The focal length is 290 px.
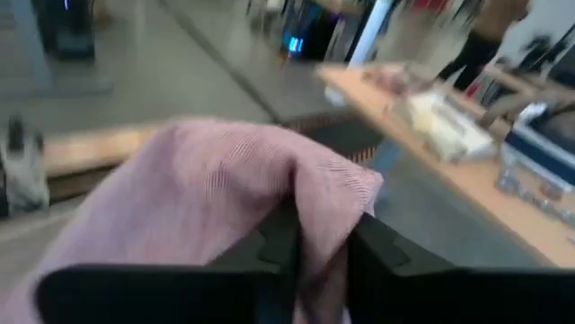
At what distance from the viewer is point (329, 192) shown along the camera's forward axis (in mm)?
88

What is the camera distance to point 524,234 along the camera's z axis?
69.8 centimetres

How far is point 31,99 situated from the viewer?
5.843 ft

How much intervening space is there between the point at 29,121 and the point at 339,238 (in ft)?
7.19

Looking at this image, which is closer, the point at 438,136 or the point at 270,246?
the point at 270,246

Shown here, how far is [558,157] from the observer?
0.86 meters

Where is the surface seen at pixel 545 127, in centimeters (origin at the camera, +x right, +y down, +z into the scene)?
(81.2, -11.0, 90.7)

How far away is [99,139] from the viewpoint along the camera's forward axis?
66.0 centimetres

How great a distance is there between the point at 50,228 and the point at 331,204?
23.24 inches

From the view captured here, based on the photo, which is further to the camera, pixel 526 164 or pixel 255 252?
pixel 526 164

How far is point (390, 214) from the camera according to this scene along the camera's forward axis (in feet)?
5.86

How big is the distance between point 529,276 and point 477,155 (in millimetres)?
1079

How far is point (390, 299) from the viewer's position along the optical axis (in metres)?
0.06

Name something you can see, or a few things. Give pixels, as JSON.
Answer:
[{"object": "pink shirt", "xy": [314, 193]}]

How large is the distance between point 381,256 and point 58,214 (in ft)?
2.04

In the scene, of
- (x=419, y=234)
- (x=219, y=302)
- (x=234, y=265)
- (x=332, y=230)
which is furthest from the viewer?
(x=419, y=234)

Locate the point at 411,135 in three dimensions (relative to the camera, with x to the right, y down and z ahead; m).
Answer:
(0.438, -0.096, 1.033)

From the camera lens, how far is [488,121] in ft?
3.60
